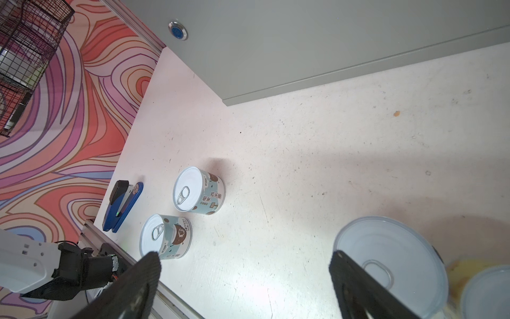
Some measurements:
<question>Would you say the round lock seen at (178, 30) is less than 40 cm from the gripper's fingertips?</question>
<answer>Yes.</answer>
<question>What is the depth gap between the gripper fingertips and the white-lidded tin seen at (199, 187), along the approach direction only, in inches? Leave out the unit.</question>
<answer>7.2</answer>
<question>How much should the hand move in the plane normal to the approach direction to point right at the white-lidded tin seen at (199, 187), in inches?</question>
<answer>left by 2.9 and down by 3.4</answer>
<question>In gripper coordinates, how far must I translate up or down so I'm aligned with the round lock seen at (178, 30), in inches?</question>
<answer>up by 5.0</answer>
